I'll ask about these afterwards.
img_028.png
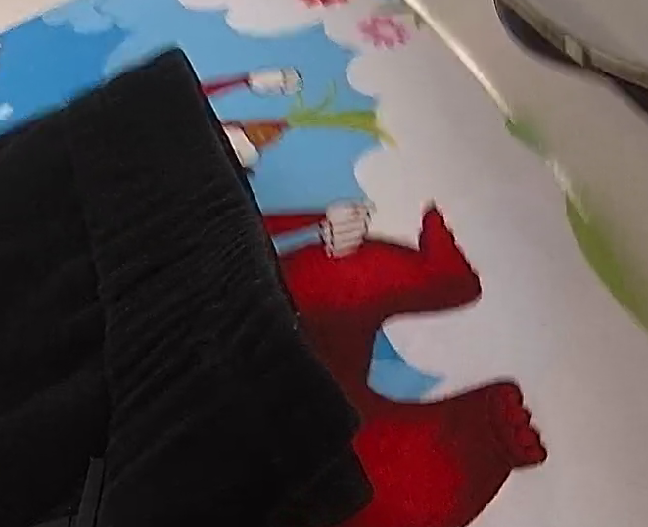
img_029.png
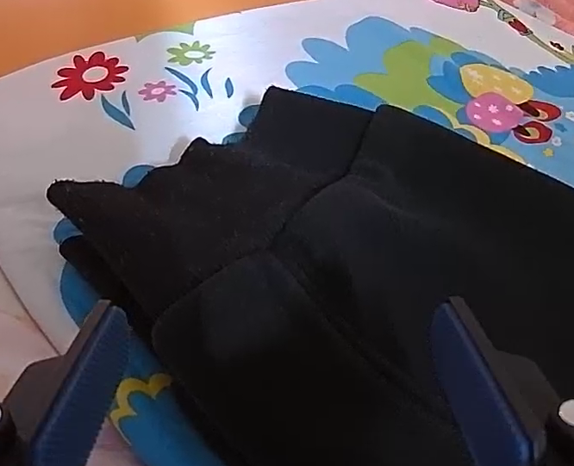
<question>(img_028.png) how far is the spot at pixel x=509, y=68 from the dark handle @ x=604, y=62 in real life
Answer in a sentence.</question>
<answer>The Euclidean distance from the dark handle @ x=604, y=62 to the spot at pixel x=509, y=68 measures 9.0 cm.</answer>
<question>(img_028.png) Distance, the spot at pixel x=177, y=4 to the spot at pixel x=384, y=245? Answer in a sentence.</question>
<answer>The distance separating the spot at pixel x=177, y=4 and the spot at pixel x=384, y=245 is roughly 24.1 cm.</answer>
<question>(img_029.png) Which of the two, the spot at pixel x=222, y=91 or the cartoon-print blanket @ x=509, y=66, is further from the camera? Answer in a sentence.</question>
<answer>Of the spot at pixel x=222, y=91 and the cartoon-print blanket @ x=509, y=66, the camera is farther from the cartoon-print blanket @ x=509, y=66.</answer>
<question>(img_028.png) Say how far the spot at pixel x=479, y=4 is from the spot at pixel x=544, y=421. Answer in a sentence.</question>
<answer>The distance of the spot at pixel x=479, y=4 from the spot at pixel x=544, y=421 is about 16.3 cm.</answer>
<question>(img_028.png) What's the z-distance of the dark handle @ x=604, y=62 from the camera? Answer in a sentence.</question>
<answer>The range from the camera to the dark handle @ x=604, y=62 is 13.9 cm.</answer>
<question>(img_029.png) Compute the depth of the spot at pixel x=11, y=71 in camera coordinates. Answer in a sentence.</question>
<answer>The camera sees the spot at pixel x=11, y=71 at a depth of 25.3 cm.</answer>
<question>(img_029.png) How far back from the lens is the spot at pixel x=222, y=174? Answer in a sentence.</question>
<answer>The depth of the spot at pixel x=222, y=174 is 20.3 cm.</answer>
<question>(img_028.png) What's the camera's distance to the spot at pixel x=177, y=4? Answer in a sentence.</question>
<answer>The camera depth at the spot at pixel x=177, y=4 is 35.1 cm.</answer>
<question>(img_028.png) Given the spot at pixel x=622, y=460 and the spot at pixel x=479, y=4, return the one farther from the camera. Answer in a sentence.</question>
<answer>When the spot at pixel x=622, y=460 and the spot at pixel x=479, y=4 are compared by camera distance, the farther is the spot at pixel x=479, y=4.</answer>
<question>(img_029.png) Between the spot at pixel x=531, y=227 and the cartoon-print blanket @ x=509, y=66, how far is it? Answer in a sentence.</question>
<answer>From the cartoon-print blanket @ x=509, y=66 to the spot at pixel x=531, y=227 it is 26.7 cm.</answer>
